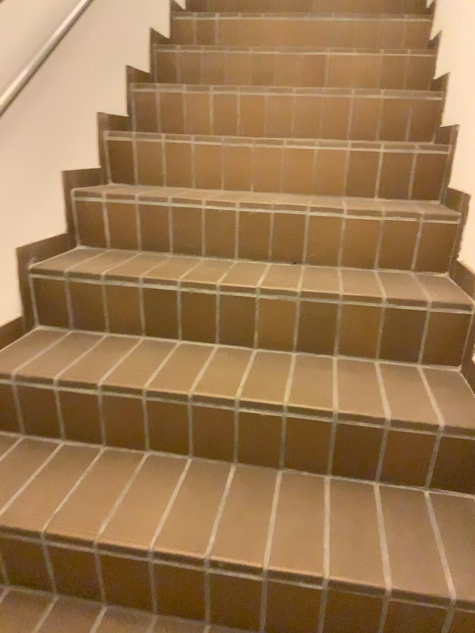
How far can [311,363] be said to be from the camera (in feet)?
4.45

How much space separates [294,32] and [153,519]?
2229mm

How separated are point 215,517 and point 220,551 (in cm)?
8

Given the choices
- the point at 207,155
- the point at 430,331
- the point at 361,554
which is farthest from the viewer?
the point at 207,155

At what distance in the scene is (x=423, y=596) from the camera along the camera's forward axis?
2.95 ft

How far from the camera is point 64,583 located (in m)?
1.06

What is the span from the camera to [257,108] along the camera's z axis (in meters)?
2.02

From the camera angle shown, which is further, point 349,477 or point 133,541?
point 349,477

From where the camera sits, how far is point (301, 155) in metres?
1.78

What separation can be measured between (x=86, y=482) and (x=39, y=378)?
10.6 inches

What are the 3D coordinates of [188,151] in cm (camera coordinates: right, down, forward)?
(-17, -55, 184)

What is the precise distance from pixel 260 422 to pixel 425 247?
751 millimetres

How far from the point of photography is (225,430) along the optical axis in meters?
1.19

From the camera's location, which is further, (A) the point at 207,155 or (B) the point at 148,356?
(A) the point at 207,155

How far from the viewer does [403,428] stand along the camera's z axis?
1.11 metres

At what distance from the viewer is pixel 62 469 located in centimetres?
119

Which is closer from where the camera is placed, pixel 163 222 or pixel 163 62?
pixel 163 222

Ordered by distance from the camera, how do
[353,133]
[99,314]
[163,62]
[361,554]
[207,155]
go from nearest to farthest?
1. [361,554]
2. [99,314]
3. [207,155]
4. [353,133]
5. [163,62]

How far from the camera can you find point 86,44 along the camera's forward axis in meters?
1.73

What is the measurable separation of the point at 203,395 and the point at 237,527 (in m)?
0.29

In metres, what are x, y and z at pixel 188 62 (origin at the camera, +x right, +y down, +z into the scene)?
(-0.21, -1.09, 2.33)

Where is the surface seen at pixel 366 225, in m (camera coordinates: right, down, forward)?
(0.38, -0.25, 1.54)

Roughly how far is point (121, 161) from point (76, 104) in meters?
0.26
